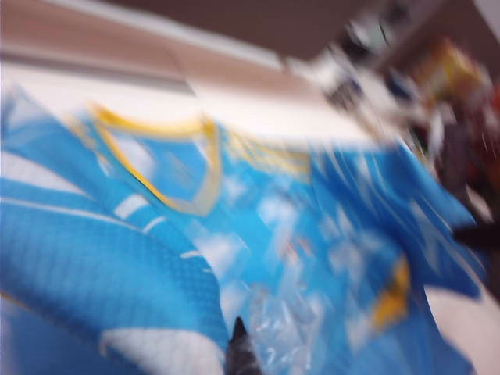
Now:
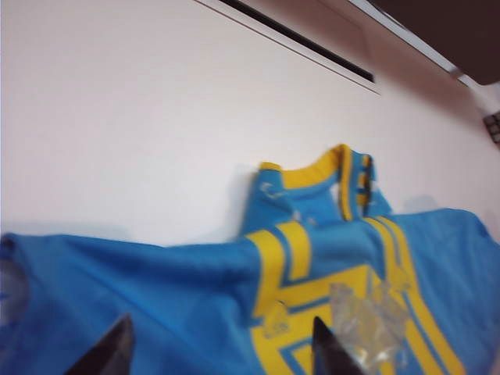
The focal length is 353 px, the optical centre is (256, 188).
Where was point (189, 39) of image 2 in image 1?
out of view
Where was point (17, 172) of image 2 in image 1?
out of view
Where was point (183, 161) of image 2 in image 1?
out of view
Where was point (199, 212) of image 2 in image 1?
out of view
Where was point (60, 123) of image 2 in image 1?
out of view
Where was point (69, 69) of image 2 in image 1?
out of view
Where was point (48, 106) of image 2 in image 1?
out of view
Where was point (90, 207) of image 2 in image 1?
out of view
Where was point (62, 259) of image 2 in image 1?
out of view
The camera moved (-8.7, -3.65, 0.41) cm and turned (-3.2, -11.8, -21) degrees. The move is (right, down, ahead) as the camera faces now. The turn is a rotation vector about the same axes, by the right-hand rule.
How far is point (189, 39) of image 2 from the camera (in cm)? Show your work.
Same point in image 1: out of view, so can't triangulate
Depth by eye: about 27.6 cm
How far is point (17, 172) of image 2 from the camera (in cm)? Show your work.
Same point in image 1: out of view, so can't triangulate
Depth by eye: about 17.1 cm
